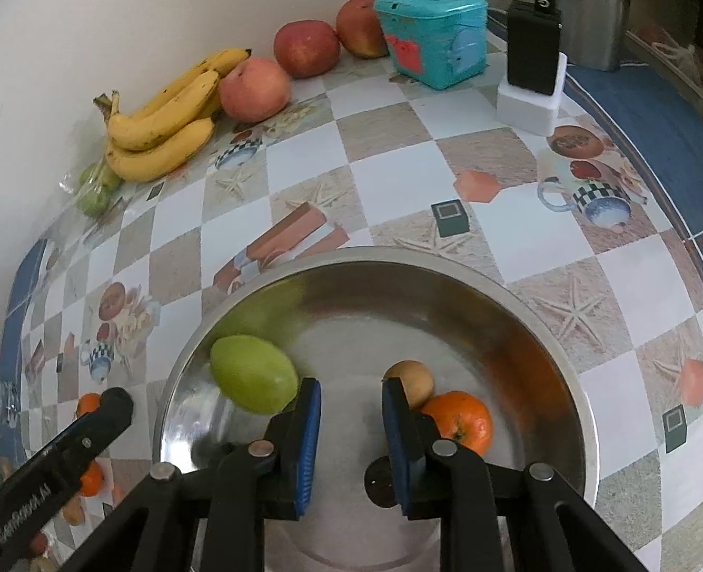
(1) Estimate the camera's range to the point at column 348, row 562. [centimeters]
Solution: I'd say 13.0 centimeters.
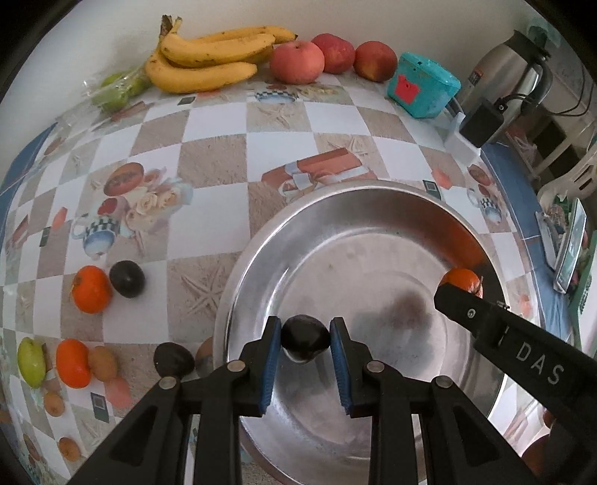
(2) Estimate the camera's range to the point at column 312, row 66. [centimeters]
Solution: I'd say 21.2 centimeters.
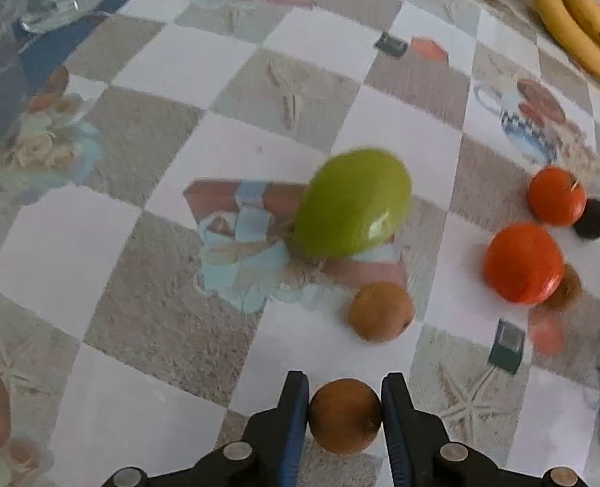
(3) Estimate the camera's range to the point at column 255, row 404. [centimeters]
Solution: I'd say 13.2 centimeters.
